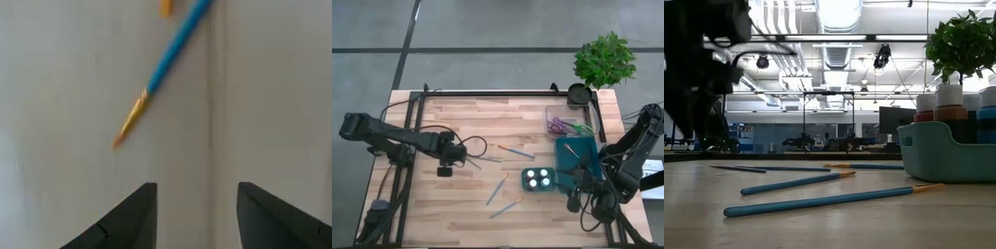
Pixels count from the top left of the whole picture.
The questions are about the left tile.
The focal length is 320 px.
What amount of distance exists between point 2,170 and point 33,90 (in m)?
0.054

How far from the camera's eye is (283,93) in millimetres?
142

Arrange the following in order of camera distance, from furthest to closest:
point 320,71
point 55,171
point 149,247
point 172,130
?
point 55,171 → point 172,130 → point 320,71 → point 149,247

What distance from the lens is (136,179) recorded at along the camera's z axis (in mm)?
168

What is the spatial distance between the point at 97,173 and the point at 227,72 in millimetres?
85

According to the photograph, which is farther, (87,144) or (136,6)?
(87,144)

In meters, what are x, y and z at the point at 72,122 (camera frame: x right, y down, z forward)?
(-0.048, -0.001, 0.168)

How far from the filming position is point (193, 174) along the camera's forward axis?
0.160 meters

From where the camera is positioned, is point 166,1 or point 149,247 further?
point 166,1

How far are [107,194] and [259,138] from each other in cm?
8.5

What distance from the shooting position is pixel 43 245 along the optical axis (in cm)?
19.4

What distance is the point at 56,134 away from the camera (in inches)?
6.78

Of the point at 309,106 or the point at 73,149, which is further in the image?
the point at 73,149

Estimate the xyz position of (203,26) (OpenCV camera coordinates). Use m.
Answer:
(0.016, -0.042, 0.142)

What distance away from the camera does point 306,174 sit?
0.148m

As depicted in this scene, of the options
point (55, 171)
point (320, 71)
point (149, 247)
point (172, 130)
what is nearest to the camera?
point (149, 247)

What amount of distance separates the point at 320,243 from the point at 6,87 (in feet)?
0.538

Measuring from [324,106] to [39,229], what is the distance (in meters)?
0.169

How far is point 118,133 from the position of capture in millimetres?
164

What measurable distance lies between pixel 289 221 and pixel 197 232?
101mm

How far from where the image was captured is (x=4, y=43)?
16.6 cm

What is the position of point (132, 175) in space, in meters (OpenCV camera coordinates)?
(-0.017, 0.027, 0.168)

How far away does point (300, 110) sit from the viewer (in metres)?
0.142
